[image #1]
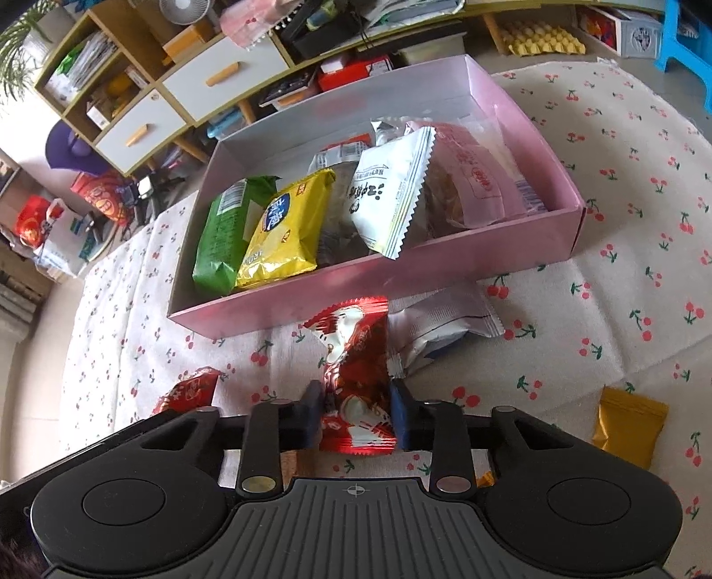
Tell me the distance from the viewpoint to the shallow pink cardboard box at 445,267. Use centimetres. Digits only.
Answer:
16.2
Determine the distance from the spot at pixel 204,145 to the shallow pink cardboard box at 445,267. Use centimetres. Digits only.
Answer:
121.2
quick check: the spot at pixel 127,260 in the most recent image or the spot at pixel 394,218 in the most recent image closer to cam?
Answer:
spot at pixel 394,218 in the most recent image
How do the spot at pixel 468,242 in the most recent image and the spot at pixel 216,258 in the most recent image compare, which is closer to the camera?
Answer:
spot at pixel 468,242 in the most recent image
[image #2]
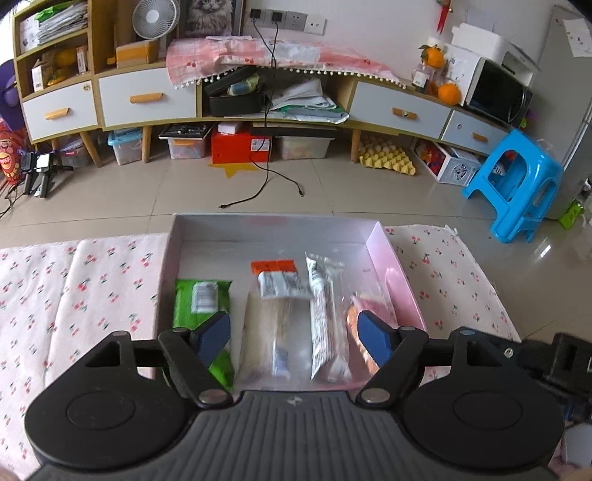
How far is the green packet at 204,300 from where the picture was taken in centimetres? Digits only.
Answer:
22.1
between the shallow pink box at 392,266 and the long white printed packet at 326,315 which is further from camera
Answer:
shallow pink box
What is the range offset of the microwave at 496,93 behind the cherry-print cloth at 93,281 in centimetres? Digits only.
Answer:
56.9
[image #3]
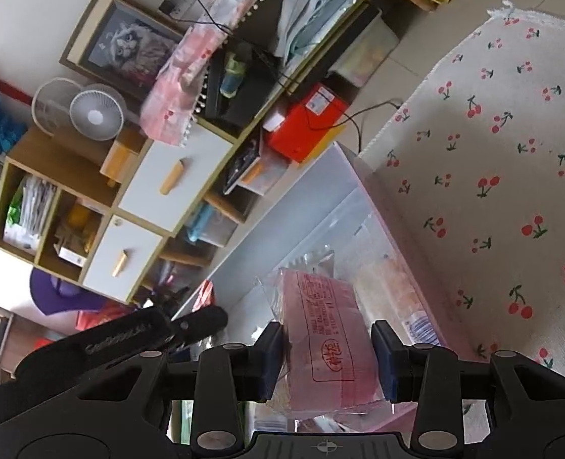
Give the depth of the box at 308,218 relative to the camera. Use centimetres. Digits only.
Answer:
31.0
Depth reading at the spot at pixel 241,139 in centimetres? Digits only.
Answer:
101.7
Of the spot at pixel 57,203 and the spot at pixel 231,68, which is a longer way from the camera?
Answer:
spot at pixel 57,203
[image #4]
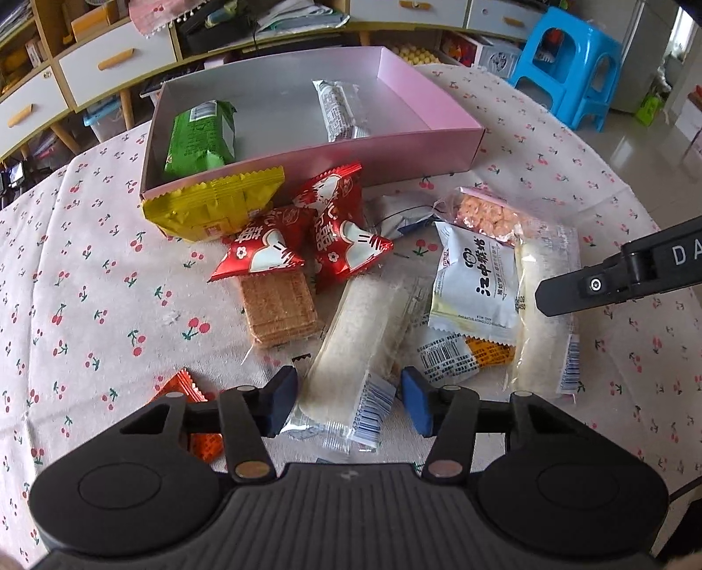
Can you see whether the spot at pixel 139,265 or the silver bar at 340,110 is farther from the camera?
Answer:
silver bar at 340,110
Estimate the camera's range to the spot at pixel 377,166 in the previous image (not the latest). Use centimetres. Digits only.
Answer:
29.0
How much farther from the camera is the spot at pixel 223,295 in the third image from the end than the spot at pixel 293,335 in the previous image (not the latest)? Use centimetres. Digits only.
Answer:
11.2
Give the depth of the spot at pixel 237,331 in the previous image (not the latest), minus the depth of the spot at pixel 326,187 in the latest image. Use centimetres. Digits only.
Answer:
14.6
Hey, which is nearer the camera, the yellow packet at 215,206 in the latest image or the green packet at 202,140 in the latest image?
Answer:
yellow packet
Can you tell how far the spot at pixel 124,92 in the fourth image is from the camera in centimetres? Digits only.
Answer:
69.0
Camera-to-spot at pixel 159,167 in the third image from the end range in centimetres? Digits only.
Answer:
93.8
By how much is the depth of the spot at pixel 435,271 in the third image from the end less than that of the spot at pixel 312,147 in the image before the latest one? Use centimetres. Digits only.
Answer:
69.2
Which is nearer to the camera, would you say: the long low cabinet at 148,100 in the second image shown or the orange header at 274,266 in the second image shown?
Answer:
orange header
